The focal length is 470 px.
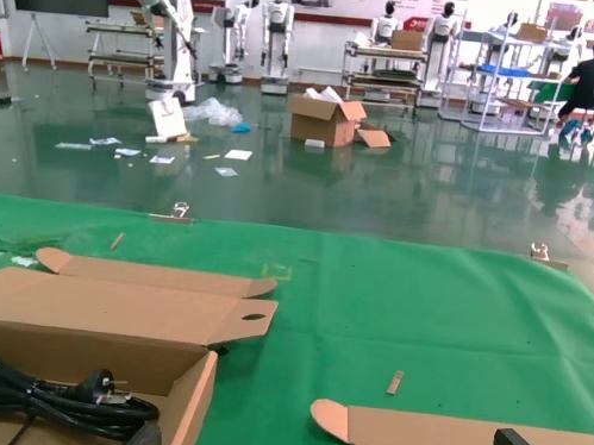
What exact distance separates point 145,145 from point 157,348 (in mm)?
3760

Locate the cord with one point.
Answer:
(30, 389)

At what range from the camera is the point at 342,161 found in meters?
3.880

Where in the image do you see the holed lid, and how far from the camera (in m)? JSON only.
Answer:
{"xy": [95, 305], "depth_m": 0.472}

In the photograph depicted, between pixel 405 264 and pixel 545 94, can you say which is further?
pixel 545 94

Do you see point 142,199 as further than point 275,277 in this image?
Yes

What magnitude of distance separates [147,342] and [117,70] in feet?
20.688

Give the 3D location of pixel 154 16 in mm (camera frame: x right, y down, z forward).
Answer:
(-1500, -2170, 4963)

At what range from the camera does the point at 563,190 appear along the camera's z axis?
357.0 centimetres

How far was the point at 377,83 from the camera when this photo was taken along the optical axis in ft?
17.243

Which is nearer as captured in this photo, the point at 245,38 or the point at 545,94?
the point at 545,94

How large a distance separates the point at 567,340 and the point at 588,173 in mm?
4120

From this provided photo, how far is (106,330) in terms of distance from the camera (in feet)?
1.304

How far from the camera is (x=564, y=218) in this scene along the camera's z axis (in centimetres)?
309.6

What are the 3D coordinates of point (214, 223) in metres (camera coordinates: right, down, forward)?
(-0.132, 0.001, 0.755)

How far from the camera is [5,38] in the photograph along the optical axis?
19.140ft

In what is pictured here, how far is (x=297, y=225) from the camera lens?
9.205 feet

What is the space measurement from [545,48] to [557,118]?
0.729 metres

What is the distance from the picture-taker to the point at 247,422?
38.1 cm
